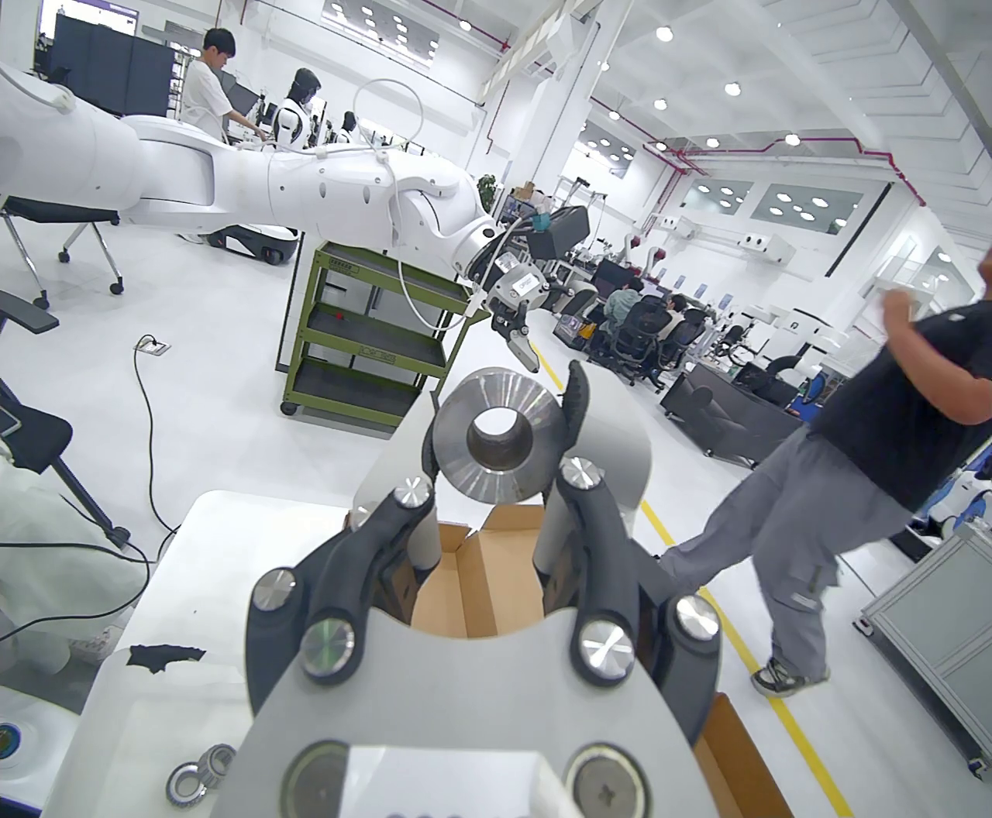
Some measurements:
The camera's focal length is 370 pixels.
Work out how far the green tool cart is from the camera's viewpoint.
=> 1.513 m.
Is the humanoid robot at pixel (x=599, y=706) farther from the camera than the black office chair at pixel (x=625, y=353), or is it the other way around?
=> The black office chair.
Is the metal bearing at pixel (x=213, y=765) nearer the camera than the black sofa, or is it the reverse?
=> The metal bearing.
